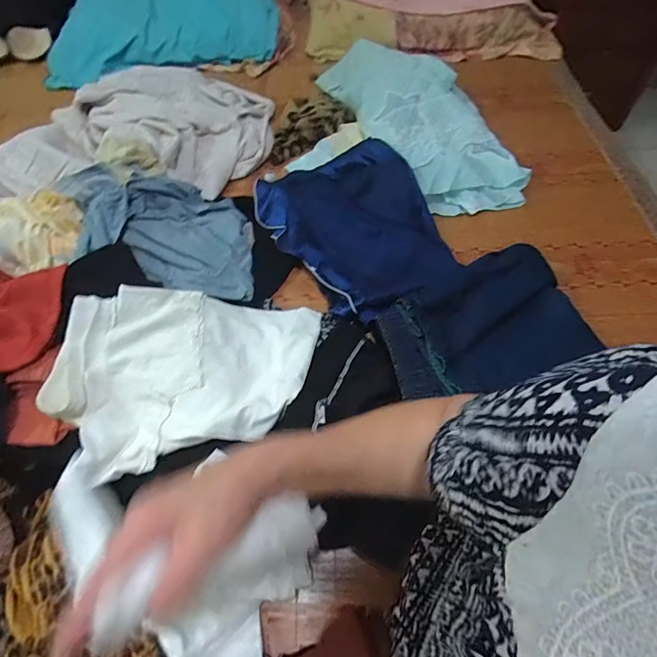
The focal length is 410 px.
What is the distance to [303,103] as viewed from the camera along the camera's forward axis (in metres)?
1.056

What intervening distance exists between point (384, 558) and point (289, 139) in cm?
89.0

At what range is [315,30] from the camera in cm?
121.9

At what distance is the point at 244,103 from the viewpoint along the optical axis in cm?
103.1

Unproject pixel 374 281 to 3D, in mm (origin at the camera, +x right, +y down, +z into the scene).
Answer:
(83, -86, 735)

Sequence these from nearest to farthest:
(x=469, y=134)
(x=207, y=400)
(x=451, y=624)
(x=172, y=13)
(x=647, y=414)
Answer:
(x=647, y=414) → (x=451, y=624) → (x=207, y=400) → (x=469, y=134) → (x=172, y=13)

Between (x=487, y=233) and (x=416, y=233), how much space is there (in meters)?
0.174

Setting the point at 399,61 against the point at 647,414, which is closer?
the point at 647,414

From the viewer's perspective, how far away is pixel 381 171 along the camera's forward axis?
33.85 inches

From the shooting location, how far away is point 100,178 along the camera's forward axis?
722mm

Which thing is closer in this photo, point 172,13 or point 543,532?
point 543,532

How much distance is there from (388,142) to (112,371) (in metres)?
0.706

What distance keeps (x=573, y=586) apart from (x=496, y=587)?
5.2cm

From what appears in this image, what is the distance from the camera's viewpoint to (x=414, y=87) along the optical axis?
898 mm

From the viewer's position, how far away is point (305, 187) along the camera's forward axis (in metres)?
0.836

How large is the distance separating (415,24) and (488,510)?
130.6cm

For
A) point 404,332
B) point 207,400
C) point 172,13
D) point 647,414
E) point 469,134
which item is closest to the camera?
point 647,414

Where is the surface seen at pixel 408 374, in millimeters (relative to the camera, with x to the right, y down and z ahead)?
(119, 69, 611)

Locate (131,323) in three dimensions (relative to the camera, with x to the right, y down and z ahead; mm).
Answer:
(-288, -8, 603)

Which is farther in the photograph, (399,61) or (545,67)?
(545,67)

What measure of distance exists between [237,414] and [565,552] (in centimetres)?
42.5

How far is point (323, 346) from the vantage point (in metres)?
0.704

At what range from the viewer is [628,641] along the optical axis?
16.6 cm
